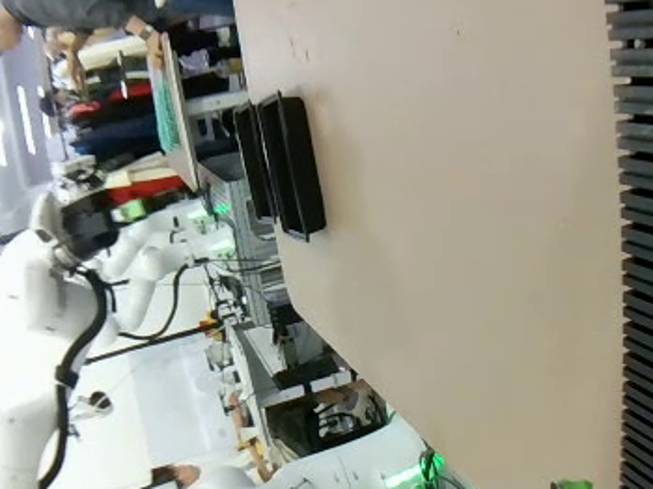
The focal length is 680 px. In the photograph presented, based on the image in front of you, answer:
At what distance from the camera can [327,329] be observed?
3.136 feet

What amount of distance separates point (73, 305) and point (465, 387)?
0.726 meters

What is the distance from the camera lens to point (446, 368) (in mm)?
580

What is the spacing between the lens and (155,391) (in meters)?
2.858

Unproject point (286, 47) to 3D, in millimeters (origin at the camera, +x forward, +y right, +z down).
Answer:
(829, -53, -248)

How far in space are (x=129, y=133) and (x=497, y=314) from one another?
12.097 feet

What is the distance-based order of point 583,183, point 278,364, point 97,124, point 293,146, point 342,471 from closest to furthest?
point 583,183, point 293,146, point 342,471, point 278,364, point 97,124

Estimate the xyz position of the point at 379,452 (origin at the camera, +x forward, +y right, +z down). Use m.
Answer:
(1.089, 0.086, 0.346)

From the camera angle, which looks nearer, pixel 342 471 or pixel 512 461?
pixel 512 461

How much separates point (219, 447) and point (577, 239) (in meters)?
2.556

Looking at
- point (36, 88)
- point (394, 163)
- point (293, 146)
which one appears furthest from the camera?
point (36, 88)

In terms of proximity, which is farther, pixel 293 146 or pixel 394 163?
pixel 293 146

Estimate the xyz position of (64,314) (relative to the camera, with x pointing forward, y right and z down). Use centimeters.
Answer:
(103.4, -42.4, 10.3)

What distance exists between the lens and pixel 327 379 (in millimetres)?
2840

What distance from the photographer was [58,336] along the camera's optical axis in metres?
1.041

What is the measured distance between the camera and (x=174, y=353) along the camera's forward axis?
2.962 m

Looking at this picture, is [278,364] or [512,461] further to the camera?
[278,364]

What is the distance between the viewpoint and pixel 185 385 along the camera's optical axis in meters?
2.860

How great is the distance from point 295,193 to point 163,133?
2370 millimetres

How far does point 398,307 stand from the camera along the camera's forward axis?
66.4 cm

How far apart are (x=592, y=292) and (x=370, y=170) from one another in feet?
1.068

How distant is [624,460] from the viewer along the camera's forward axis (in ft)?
1.031

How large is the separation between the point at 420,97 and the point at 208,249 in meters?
2.242
